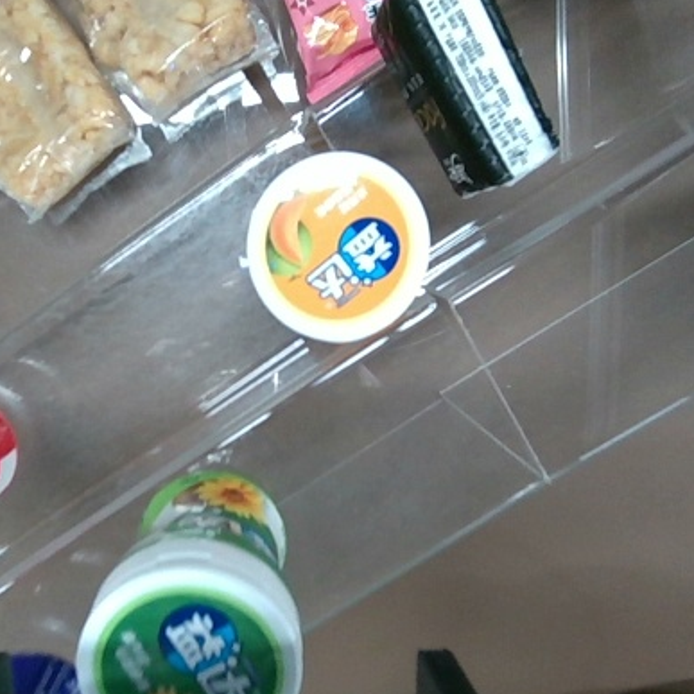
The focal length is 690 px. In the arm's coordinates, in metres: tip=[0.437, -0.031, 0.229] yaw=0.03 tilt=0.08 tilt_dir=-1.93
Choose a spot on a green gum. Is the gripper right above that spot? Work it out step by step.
Green gum: pixel (190, 653)
Spot straight below the gripper: (224, 637)
Error right in the image ~ -0.008 m
Error up in the image ~ -0.004 m
Image right, in the arm's axes = (cos(yaw), sin(yaw)) = (cos(0.03), sin(0.03)) = (1.000, 0.030)
Image up, in the arm's axes = (-sin(yaw), cos(yaw)) = (-0.030, 1.000)
Move = error right * image right + error up * image up = -0.008 * (1.000, 0.030) + (-0.004) * (-0.030, 1.000) = (-0.008, -0.004) m
New position = tip + move = (0.437, -0.031) + (-0.008, -0.004) = (0.429, -0.035) m
Distance to move = sqrt((-0.008)**2 + (-0.004)**2) = 0.009 m
Lined up (within 0.02 m)? 0.009 < 0.02, so yes
